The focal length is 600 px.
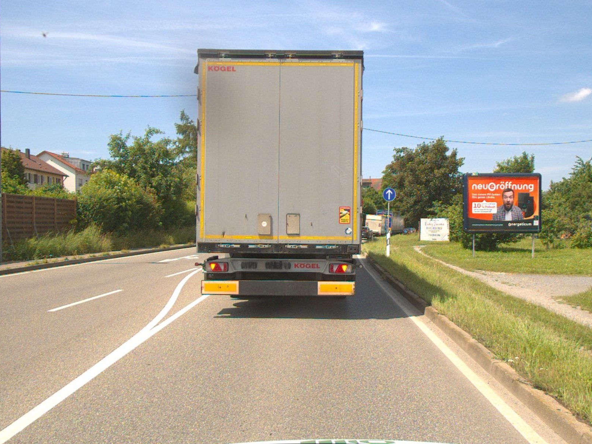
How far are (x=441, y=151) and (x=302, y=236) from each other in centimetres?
4618

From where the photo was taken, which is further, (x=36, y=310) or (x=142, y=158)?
(x=142, y=158)

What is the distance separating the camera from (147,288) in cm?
1323

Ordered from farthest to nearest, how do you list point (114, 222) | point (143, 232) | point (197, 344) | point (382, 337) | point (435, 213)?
point (435, 213) > point (143, 232) > point (114, 222) > point (382, 337) > point (197, 344)

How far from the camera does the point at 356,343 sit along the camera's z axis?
737 cm

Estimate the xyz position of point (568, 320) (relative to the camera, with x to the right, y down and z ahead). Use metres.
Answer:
(5.16, 1.78, 11.16)

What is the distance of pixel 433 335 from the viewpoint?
8006 mm

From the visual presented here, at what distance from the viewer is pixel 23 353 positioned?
22.7 ft

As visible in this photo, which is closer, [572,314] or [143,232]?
[572,314]

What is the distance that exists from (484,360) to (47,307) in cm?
731

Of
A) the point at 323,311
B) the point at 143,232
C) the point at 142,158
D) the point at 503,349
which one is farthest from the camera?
the point at 142,158

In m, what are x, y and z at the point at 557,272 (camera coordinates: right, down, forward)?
(10.66, 1.94, 23.99)

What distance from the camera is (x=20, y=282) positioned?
1400 centimetres

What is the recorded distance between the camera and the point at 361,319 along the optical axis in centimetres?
909

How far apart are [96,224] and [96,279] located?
1131cm

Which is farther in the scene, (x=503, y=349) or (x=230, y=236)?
(x=230, y=236)

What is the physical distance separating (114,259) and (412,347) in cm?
1668

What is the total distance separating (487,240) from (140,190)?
2018 centimetres

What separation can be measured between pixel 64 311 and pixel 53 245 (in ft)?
38.0

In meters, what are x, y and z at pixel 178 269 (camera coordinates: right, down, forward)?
(-3.59, 1.38, 18.43)

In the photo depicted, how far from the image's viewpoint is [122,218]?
90.4 feet

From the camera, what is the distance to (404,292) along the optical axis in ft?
41.3

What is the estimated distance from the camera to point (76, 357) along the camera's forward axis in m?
6.65
